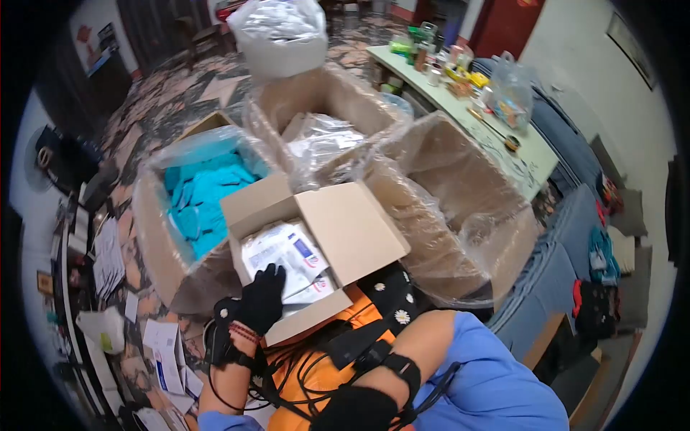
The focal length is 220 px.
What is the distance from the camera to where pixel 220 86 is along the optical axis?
63.03 inches

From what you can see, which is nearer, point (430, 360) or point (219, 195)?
point (430, 360)

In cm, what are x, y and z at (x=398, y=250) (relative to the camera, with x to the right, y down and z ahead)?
(12.2, 9.4, 50.7)

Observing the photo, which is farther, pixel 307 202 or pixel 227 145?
pixel 227 145

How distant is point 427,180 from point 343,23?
94.81 inches

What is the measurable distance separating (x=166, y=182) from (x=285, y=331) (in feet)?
2.67

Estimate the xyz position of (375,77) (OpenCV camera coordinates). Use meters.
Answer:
(0.201, -0.933, 1.324)

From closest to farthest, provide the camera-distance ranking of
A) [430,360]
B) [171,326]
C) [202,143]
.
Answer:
[430,360]
[202,143]
[171,326]

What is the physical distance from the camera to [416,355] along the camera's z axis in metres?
0.18

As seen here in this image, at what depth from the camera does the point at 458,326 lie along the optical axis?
0.719 ft

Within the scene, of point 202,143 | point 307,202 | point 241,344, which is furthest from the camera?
point 202,143

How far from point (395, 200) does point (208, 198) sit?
63.4 cm

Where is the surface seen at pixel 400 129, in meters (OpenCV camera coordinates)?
(0.184, -0.276, 0.698)

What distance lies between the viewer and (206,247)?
2.123 ft

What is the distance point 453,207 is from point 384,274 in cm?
60.4

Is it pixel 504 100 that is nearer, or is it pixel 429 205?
pixel 429 205

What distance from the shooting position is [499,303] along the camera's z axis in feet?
1.87

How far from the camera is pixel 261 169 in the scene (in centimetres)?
68.2

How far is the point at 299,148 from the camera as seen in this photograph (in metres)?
0.88

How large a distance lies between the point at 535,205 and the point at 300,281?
172.8 centimetres

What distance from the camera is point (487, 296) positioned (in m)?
0.55

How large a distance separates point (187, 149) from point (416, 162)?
3.311 ft

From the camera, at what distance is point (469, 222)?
0.89 m
